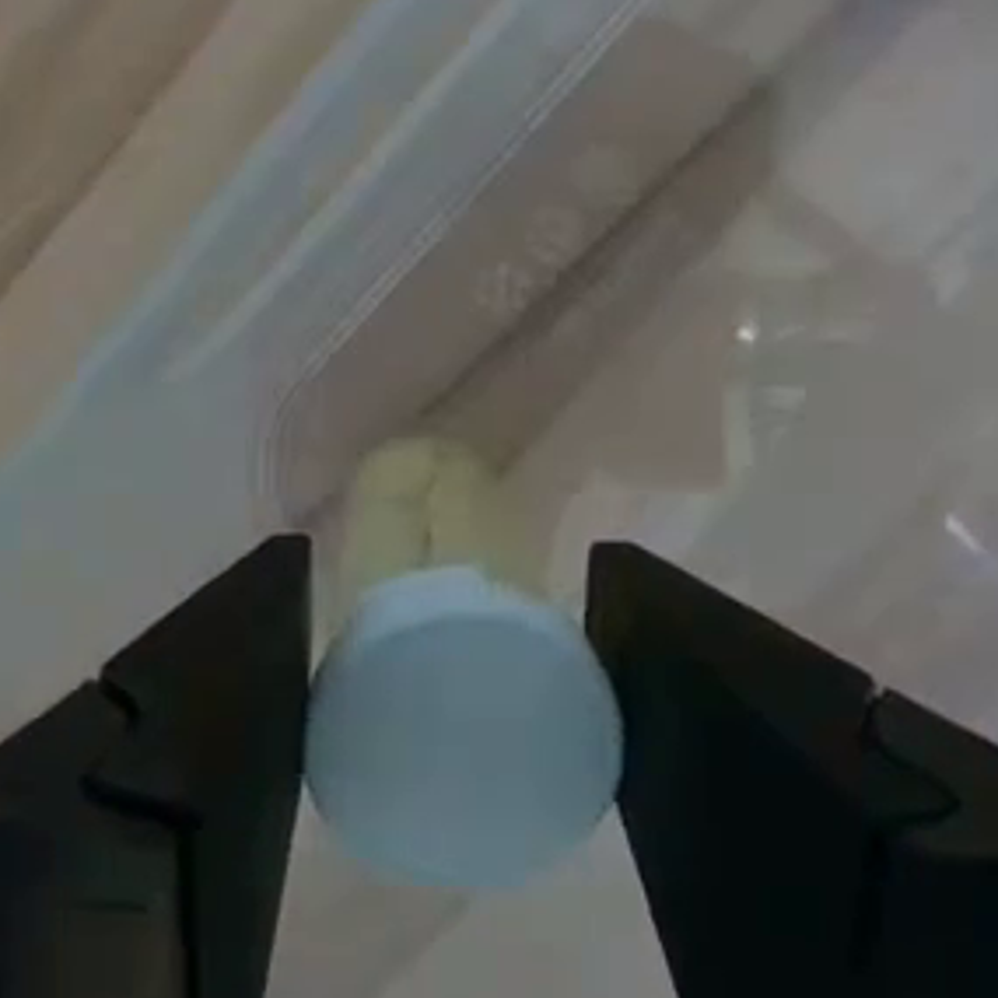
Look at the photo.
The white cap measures 26 mm across.
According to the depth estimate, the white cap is 93 mm from the camera.
